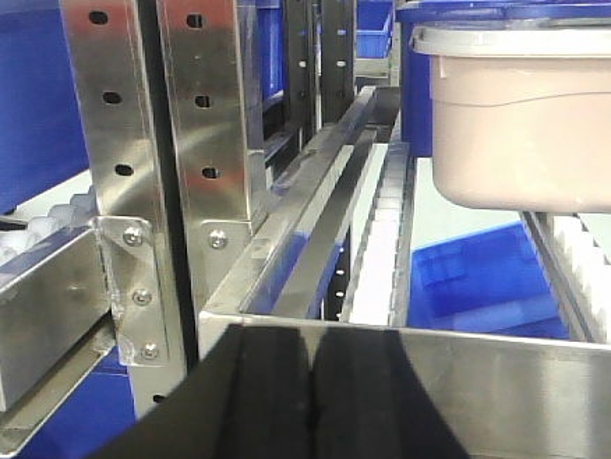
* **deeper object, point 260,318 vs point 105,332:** point 105,332
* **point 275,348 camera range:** 10.2 centimeters
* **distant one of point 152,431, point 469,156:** point 469,156
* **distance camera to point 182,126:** 42.6 centimeters
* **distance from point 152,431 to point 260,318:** 27.3 centimeters
